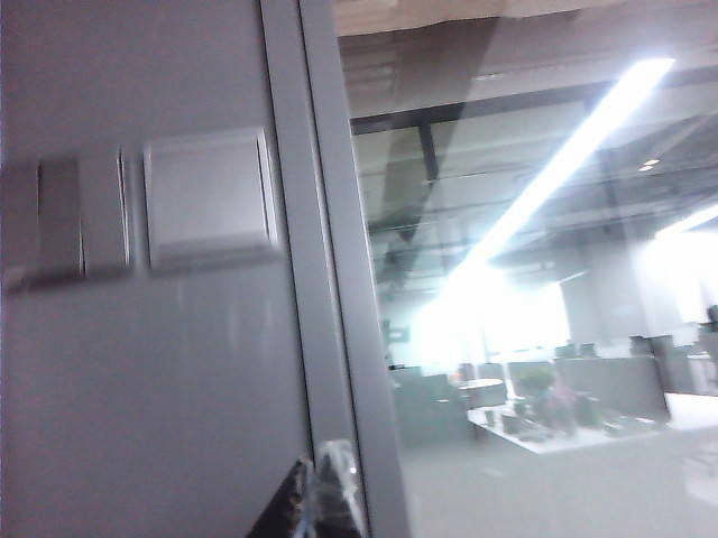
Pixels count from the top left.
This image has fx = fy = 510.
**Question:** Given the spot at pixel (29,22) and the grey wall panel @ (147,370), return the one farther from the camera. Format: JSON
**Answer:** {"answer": "spot at pixel (29,22)"}

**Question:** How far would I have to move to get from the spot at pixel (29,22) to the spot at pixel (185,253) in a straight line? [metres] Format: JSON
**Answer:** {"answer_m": 0.243}

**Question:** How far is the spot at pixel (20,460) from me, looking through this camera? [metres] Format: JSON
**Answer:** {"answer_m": 0.334}

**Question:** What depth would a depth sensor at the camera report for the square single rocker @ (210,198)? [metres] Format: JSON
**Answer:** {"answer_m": 0.370}

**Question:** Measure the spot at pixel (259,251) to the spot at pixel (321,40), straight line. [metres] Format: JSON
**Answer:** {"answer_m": 0.173}

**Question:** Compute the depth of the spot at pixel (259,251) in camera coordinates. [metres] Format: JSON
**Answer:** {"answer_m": 0.363}

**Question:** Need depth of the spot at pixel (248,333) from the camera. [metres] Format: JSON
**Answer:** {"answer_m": 0.359}

